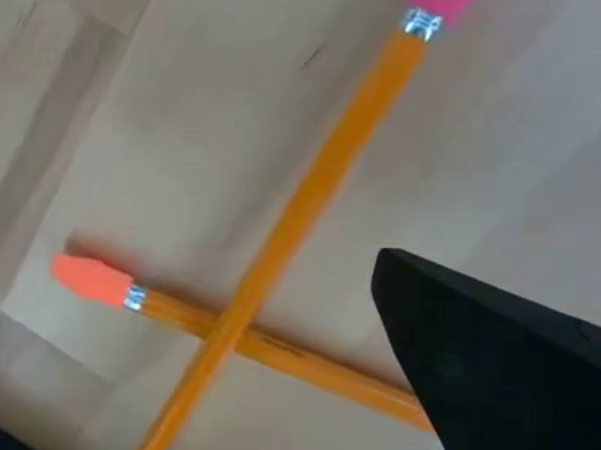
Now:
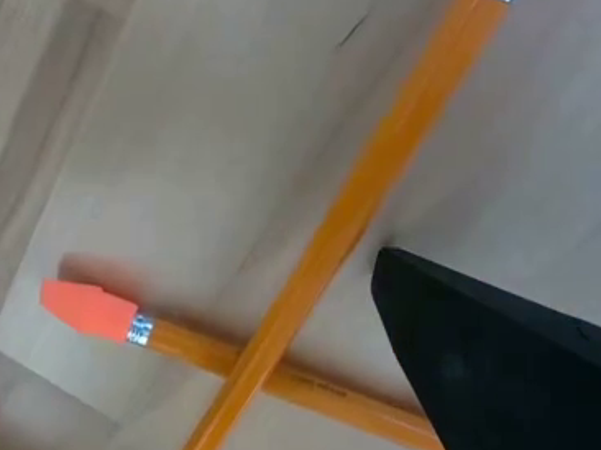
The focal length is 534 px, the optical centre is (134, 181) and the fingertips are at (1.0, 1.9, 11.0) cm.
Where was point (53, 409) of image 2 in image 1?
[55, 370]
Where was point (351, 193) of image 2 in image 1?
[309, 184]
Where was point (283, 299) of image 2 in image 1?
[254, 272]
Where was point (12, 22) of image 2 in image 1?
[36, 36]
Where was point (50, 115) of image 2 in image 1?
[64, 115]
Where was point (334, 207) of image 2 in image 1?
[295, 196]
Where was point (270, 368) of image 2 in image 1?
[240, 332]
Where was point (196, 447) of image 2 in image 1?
[174, 404]
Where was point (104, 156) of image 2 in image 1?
[109, 150]
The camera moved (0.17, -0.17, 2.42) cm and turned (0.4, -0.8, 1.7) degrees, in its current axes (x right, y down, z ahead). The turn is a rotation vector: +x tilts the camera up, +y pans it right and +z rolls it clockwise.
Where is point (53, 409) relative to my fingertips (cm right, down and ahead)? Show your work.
Match in image 1: (55, 370)
Lens distortion: small
With the camera's turn undone = (55, 370) rotated by (-0.4, 0.8, -1.7) degrees = (68, 376)
Shift in y = 376 − 409 = -33 px
Pixels from centre = 376 − 181 = 195 px
Depth = (focal length × move down − pixels from centre × move ahead) ÷ shift = (534 × (-0.17) − 195 × 2.42) ÷ (-33) = (-90.78 − 471.9) ÷ (-33) = -562.68 ÷ (-33) = 17.1 cm
Right of the camera = (x − centre x) × depth ÷ focal length = (53 − 134) × 17.1 ÷ 534 = -2.6 cm
Down from the camera = (y − centre y) × depth ÷ focal length = (409 − 181) × 17.1 ÷ 534 = 7.3 cm
From the fingertips = (right, down, depth) − fingertips = (-2.6, 7.3, 17.1) − (1.0, 1.9, 11.0) = (-3.6, 5.4, 6.1) cm
Would the fingertips close on that exact spot? no
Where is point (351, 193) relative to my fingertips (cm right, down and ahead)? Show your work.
Match in image 1: (309, 184)
Lens distortion: small
With the camera's turn undone = (309, 184) rotated by (-0.4, 0.8, -1.7) degrees = (317, 182)
Shift in x = 317 − 351 = -34 px
Pixels from centre = 317 − 134 = 183 px
Depth = (focal length × move right − pixels from centre × move ahead) ÷ shift = (534 × 0.17 − 183 × 2.42) ÷ (-34) = (90.78 − 442.86) ÷ (-34) = -352.08 ÷ (-34) = 10.4 cm
Right of the camera = (x − centre x) × depth ÷ focal length = (351 − 134) × 10.4 ÷ 534 = 4.2 cm
Down from the camera = (y − centre y) × depth ÷ focal length = (193 − 181) × 10.4 ÷ 534 = 0.2 cm
From the fingertips = (right, down, depth) − fingertips = (4.2, 0.2, 10.4) − (1.0, 1.9, 11.0) = (3.2, -1.7, -0.6) cm
Would the fingertips close on that exact spot? maybe
